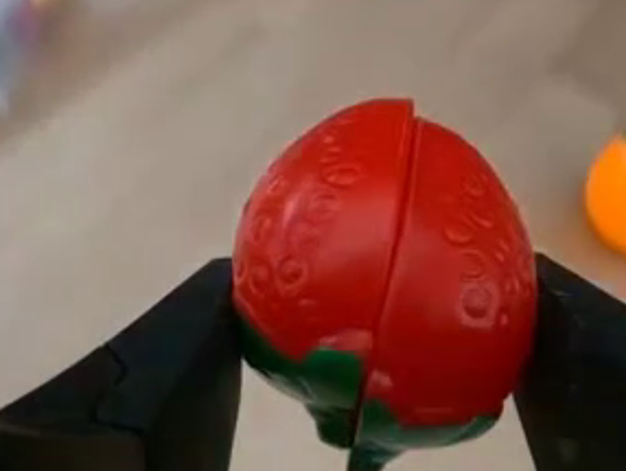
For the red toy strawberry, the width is 4 cm.
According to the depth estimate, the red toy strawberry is 8 cm from the camera.
